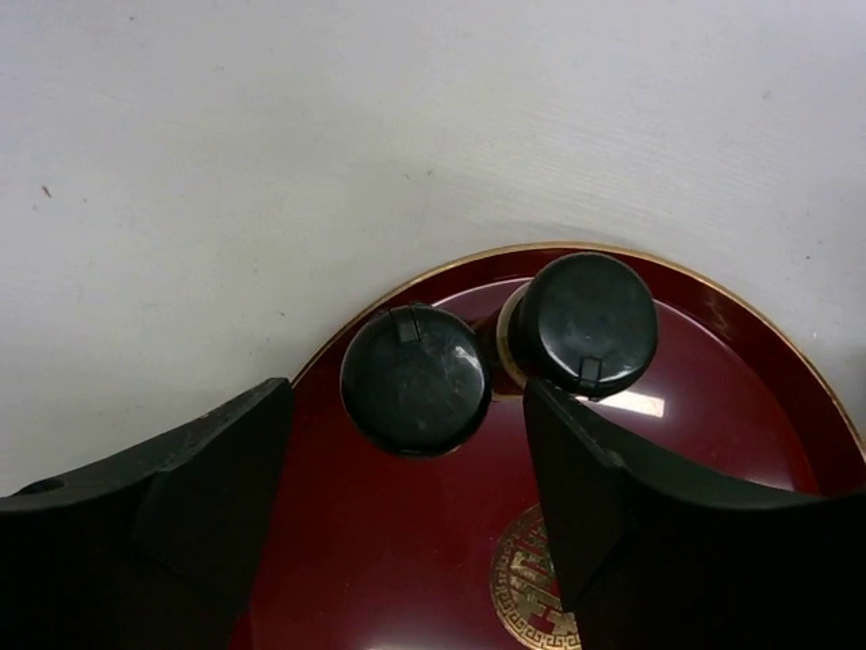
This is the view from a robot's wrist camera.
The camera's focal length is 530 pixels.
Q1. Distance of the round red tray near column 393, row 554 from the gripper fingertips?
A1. About 12.0 centimeters.

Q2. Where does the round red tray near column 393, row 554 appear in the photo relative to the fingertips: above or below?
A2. Below.

